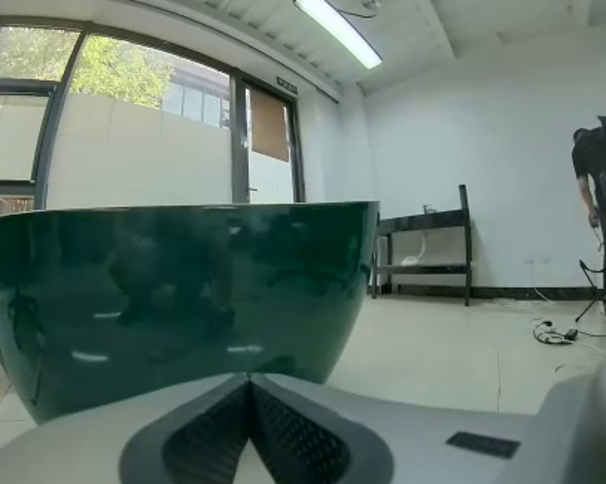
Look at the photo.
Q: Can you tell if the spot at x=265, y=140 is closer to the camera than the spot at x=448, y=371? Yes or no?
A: no
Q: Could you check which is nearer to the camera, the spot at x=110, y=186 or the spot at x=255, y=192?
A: the spot at x=110, y=186
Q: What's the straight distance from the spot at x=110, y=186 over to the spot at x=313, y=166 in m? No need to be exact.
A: about 3.1 meters
